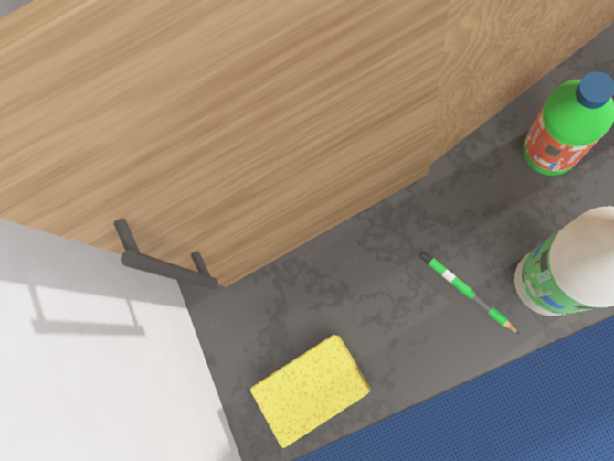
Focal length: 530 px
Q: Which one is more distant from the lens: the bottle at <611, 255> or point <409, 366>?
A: point <409, 366>
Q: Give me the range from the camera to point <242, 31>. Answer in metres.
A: around 0.246 m
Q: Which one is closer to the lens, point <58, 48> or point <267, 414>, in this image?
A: point <58, 48>
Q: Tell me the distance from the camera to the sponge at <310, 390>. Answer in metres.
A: around 0.556 m
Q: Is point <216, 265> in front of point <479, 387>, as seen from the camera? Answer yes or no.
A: yes
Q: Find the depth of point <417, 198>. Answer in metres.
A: around 0.617 m
